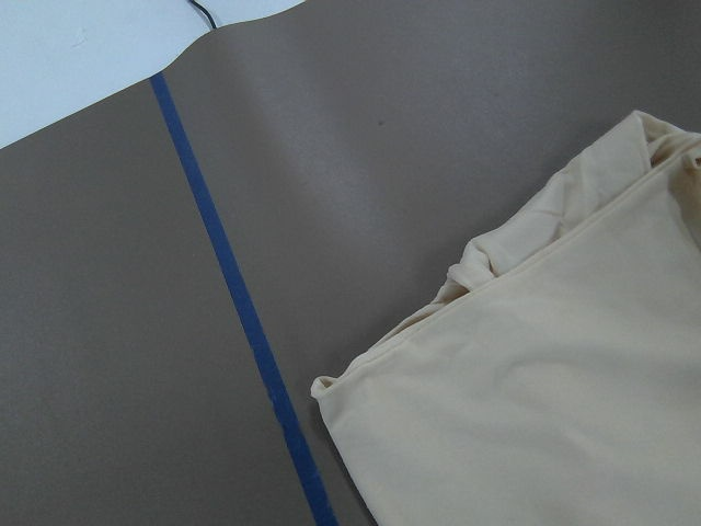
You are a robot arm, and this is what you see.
Prompt: What's the camera depth reading for point x=639, y=444? Use cm.
Response: 23.8 cm

Prompt: In terms of depth, which comes first from the camera: point x=53, y=213 or point x=599, y=309?
Response: Point x=599, y=309

Prompt: From where this photo was taken, how far away is point x=96, y=364? Use cm.
Response: 29.4 cm

Prompt: I'd like to know the distance between point x=599, y=309 and point x=96, y=364. Use cm.
Response: 27.8 cm

Prompt: How far from the camera would you say point x=241, y=318 is? Use cm.
Response: 28.9 cm

Prompt: depth from camera for point x=221, y=276
Use cm.
Response: 29.9 cm

Prompt: Would point x=91, y=210 be more than 50 cm from the camera in this shot?
Response: Nope

